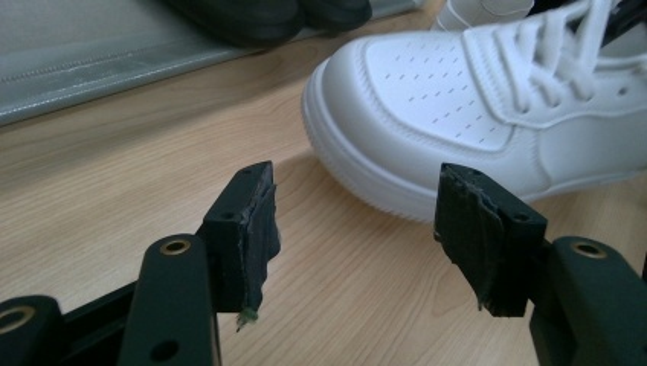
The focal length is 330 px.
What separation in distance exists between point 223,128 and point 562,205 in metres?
0.32

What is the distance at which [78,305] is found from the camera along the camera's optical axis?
14.7 centimetres

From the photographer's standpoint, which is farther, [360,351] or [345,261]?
[345,261]

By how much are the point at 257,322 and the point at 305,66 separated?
211 millimetres

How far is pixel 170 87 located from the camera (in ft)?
0.74

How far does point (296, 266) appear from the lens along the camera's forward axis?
0.630ft

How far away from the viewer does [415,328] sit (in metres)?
0.20

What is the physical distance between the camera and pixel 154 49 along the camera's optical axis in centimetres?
23.2

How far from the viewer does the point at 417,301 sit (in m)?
0.21

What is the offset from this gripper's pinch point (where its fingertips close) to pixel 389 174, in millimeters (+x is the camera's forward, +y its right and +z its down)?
(56, 24, -6)

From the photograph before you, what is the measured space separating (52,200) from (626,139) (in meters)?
0.30

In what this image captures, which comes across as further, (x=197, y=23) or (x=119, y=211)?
(x=197, y=23)

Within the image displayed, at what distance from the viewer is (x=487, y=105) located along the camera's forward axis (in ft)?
0.55

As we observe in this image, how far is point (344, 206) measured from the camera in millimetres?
226

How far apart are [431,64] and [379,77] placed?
30 millimetres

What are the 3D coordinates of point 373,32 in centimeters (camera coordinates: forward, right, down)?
(35.7, 5.3, -16.3)

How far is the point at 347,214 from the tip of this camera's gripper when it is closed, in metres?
0.11

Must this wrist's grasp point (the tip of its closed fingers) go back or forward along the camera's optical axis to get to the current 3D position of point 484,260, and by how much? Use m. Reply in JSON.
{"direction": "back", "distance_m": 0.032}

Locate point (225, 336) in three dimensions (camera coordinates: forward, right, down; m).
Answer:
(0.161, -0.048, 0.075)

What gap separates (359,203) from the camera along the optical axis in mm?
232

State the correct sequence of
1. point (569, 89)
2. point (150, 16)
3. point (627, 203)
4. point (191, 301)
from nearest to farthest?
1. point (191, 301)
2. point (569, 89)
3. point (150, 16)
4. point (627, 203)

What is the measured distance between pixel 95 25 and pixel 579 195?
17.55 inches

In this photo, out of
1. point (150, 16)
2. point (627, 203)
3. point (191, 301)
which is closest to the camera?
point (191, 301)

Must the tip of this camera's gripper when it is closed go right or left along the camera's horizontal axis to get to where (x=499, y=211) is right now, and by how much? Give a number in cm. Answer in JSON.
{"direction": "right", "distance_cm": 3.0}

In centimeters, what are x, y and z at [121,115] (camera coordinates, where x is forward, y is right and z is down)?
(20.3, -12.5, -4.2)

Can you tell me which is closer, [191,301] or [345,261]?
[191,301]

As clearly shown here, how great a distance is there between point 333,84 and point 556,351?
0.468 feet
